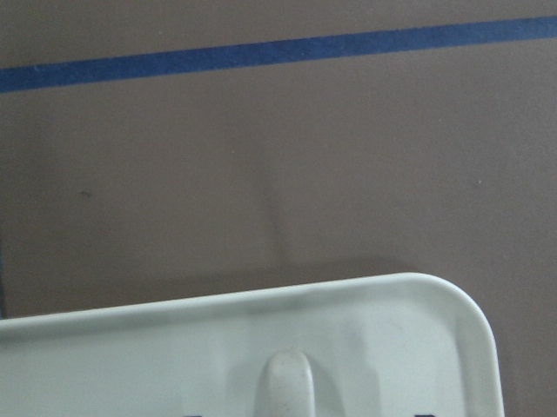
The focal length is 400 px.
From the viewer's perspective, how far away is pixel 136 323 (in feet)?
0.519

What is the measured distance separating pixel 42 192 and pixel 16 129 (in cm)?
2.8

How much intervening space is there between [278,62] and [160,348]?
0.418 ft

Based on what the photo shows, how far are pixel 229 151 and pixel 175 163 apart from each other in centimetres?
2.3

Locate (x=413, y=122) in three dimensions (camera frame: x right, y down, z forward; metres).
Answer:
(0.058, -0.038, 0.175)

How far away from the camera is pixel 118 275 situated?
6.39 inches

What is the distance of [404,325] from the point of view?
0.167 meters

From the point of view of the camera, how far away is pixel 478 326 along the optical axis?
162 millimetres

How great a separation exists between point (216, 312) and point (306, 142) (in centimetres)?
7.9

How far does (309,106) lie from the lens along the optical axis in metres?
0.172

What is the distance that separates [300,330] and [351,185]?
64 millimetres

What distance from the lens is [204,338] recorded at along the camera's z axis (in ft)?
0.530

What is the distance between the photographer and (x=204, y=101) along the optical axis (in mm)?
169

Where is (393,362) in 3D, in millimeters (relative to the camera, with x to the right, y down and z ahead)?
(47, 62, 166)

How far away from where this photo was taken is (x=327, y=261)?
169 mm

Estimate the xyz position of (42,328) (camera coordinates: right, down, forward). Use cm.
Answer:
(-9.0, 4.5, 15.4)

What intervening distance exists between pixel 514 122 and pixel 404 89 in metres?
0.052

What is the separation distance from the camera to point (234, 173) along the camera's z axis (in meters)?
0.168
